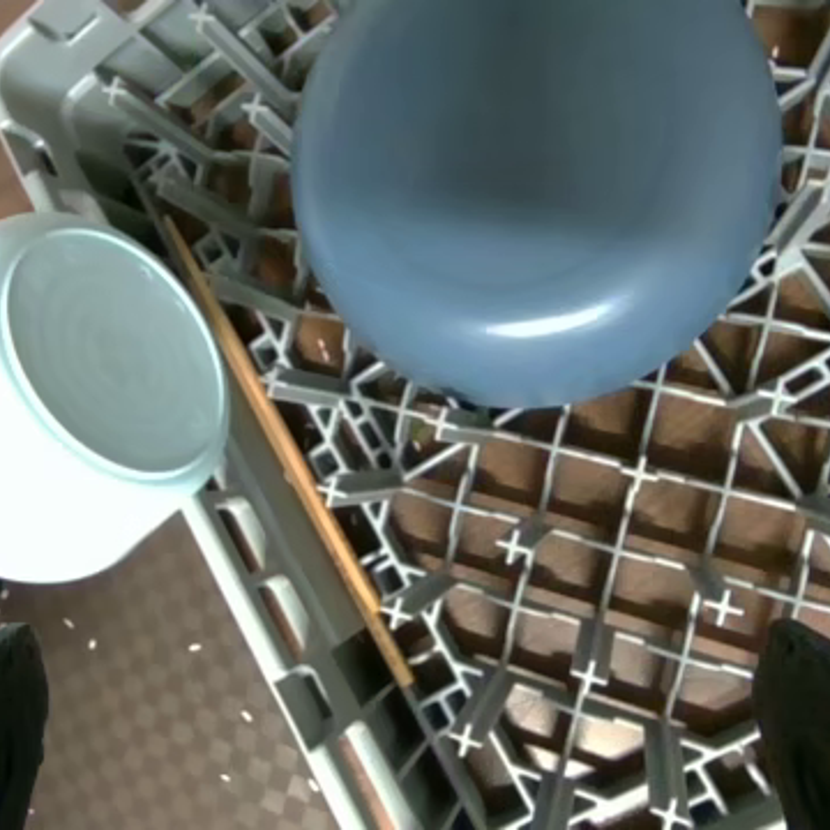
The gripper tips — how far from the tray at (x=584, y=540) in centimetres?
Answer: About 25.5 centimeters
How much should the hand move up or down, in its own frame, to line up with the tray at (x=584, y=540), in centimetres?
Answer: Down by 12.1 centimeters
